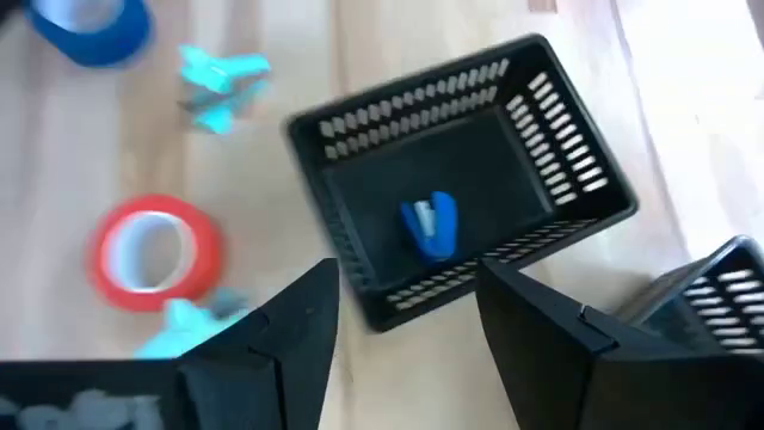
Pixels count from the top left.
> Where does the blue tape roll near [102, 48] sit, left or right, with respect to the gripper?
left
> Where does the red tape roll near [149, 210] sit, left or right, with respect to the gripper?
left
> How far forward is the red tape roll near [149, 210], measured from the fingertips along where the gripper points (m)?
about 0.096 m
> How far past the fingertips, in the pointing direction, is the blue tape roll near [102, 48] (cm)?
about 15.9 cm
